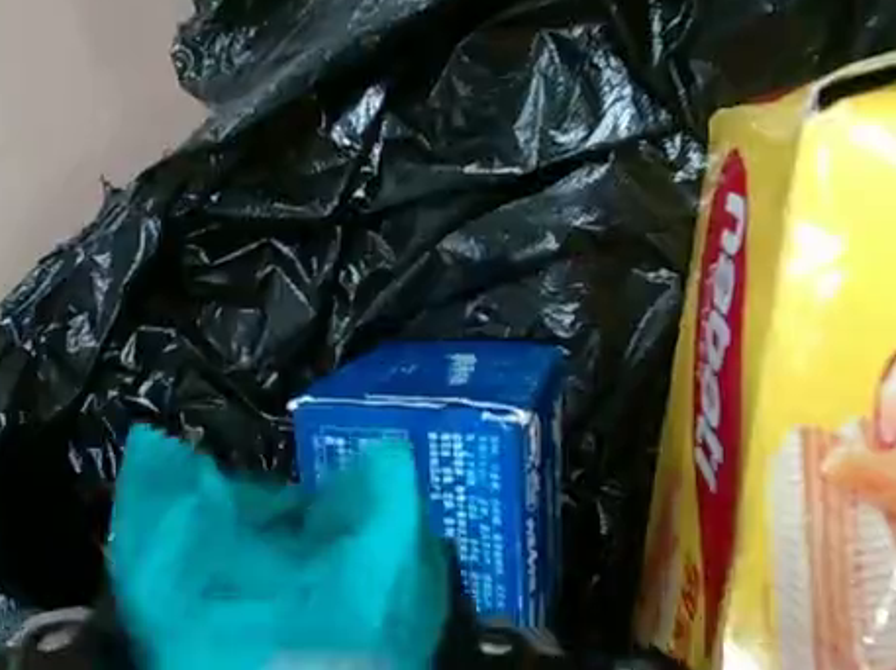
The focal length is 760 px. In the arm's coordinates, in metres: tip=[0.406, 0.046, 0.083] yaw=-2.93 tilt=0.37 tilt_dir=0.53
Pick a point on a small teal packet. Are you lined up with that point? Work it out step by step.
Small teal packet: at (267, 600)
Where the gripper would land: (298, 570)
Error right in the picture ~ 0.011 m (measured in the arm's xy plane; from this camera angle, the point appears left of the landing spot)
Error up in the picture ~ 0.018 m (measured in the arm's xy plane; from this camera angle, the point appears below the landing spot)
Picture right, in the arm's axes = (cos(yaw), sin(yaw)) = (cos(-2.93), sin(-2.93)) = (-0.978, -0.210)
Picture up, in the arm's axes = (-sin(yaw), cos(yaw)) = (0.210, -0.978)
Move = error right * picture right + error up * picture up = 0.011 * (-0.978, -0.210) + 0.018 * (0.210, -0.978) = (-0.007, -0.020) m
New position = tip + move = (0.406, 0.046) + (-0.007, -0.020) = (0.399, 0.026) m
Distance to move = sqrt((-0.007)**2 + (-0.020)**2) = 0.021 m
Lined up (within 0.02 m)? 0.021 >= 0.02, so no
